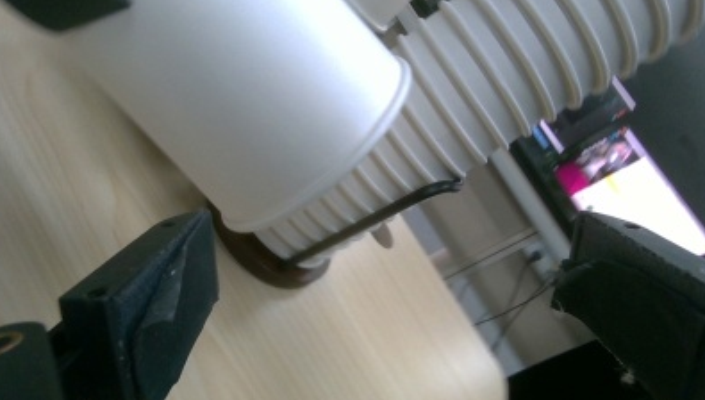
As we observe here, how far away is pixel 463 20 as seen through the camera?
0.181 meters

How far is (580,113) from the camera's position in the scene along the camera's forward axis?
1.736 m

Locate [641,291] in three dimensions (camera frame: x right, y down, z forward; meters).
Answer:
(0.050, 0.016, 0.067)

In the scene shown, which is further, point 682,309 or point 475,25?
point 475,25

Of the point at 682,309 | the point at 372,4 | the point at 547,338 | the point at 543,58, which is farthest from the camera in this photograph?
the point at 547,338

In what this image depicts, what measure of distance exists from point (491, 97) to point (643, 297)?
0.135 m

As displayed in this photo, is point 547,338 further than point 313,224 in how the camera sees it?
Yes

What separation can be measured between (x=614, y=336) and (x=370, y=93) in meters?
0.093

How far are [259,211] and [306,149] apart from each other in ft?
0.103

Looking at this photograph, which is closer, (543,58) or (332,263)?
(543,58)

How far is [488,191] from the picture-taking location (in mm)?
1571

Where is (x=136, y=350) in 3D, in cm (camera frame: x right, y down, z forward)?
(-3.2, 2.2, 5.7)

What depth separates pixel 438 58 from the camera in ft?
0.605

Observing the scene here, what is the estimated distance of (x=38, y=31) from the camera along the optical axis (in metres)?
0.212

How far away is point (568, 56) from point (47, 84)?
0.845 ft

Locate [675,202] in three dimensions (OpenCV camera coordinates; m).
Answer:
(1.356, 0.011, 1.615)

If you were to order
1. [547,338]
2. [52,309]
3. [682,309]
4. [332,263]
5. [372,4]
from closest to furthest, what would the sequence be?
[682,309]
[52,309]
[372,4]
[332,263]
[547,338]

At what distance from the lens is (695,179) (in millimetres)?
1622

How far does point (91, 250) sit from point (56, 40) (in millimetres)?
134

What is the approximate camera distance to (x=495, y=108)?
186 mm

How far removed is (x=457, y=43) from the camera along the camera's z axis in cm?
18.2

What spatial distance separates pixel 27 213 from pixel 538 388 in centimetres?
134.8

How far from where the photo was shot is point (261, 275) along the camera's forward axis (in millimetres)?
239
